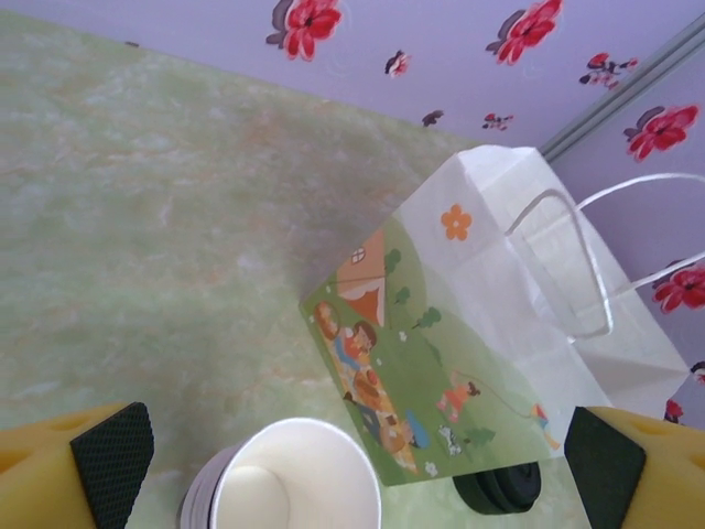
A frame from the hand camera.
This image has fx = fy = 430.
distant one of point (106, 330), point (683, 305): point (683, 305)
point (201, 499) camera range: 22.6 cm
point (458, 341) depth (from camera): 33.3 cm
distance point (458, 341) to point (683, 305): 60.5 cm
